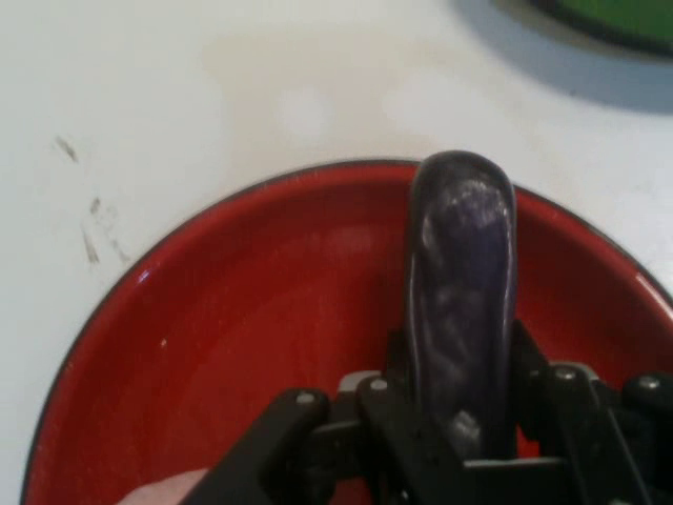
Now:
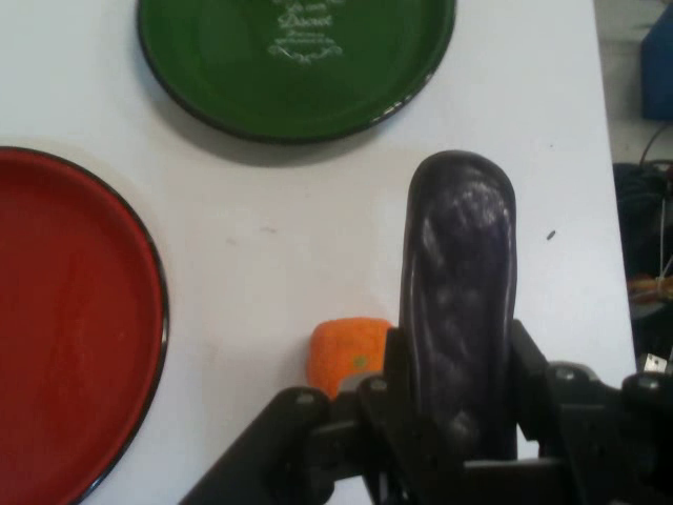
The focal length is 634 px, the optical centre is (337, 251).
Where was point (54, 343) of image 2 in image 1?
hidden
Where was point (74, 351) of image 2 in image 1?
hidden
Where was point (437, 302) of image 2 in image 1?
moved
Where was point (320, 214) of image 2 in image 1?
out of view
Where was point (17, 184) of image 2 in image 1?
[349, 220]
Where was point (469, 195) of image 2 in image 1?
moved
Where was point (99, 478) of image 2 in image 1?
out of view
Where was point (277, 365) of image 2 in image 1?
out of view
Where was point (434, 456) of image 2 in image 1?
on the gripper
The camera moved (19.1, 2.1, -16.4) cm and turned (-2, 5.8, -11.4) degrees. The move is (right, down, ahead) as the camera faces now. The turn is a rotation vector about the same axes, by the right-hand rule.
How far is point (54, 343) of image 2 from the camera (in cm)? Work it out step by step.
In image 1: hidden, so can't triangulate
Depth: about 40.0 cm
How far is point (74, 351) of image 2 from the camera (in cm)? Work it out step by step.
In image 1: hidden, so can't triangulate
Depth: about 39.8 cm
